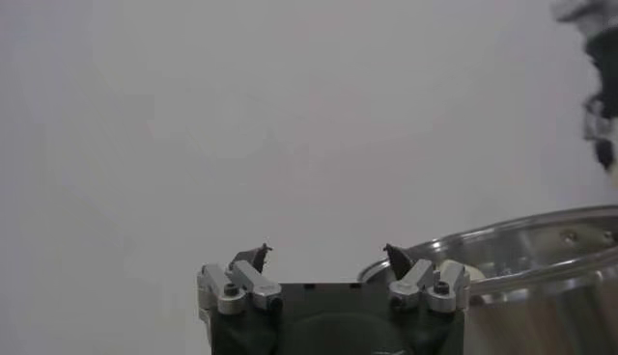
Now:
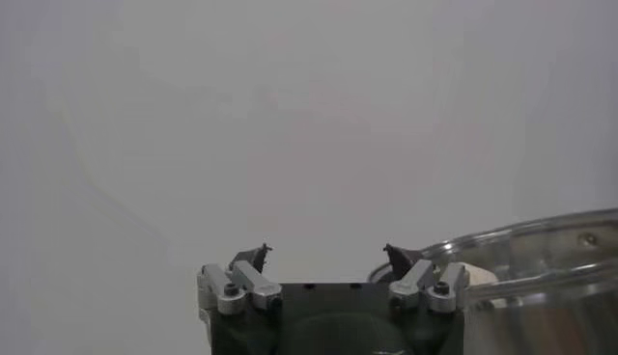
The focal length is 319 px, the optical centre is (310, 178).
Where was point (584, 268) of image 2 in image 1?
[565, 264]
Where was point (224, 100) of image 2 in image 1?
[213, 102]
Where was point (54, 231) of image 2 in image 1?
[38, 235]
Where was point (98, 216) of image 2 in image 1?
[84, 219]
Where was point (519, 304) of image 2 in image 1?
[504, 299]
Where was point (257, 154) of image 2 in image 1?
[246, 156]
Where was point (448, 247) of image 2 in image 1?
[437, 245]
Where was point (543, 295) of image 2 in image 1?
[526, 291]
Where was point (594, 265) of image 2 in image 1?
[574, 261]
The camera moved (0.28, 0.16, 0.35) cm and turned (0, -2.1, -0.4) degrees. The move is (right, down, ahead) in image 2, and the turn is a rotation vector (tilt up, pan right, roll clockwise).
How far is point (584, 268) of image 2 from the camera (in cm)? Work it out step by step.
Same point in image 1: (565, 264)
Lens distortion: small
Corrected for the turn = (565, 264) rotated by (0, 2.1, 0.4) degrees = (584, 269)
Disparity in y = 269 - 268 = 1 px, too small to triangulate
Depth ≈ 19.6 cm
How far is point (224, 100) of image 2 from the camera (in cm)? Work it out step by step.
Same point in image 1: (213, 102)
Lens distortion: small
Corrected for the turn = (213, 102) rotated by (0, 2.1, 0.4) degrees = (226, 102)
Disparity in x = 226 - 224 = 2 px, too small to triangulate
Depth ≈ 55.7 cm
